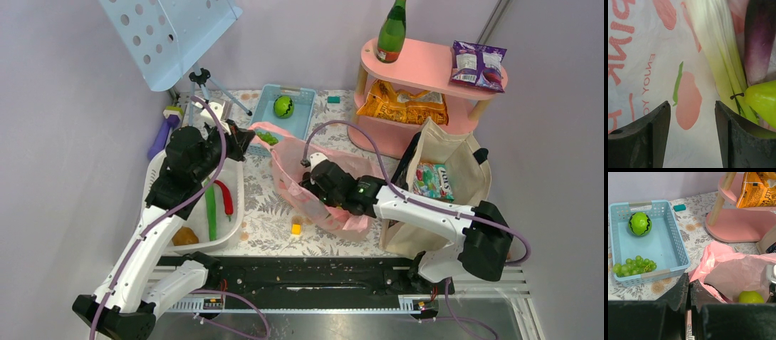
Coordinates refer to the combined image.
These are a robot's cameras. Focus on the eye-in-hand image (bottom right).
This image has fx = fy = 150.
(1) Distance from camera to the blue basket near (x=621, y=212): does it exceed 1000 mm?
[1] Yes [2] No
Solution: 2
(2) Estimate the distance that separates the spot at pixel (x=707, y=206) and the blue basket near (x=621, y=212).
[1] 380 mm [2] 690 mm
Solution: 1
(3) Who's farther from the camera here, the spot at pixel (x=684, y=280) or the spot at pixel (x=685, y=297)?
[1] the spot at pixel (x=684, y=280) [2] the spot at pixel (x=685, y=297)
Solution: 1
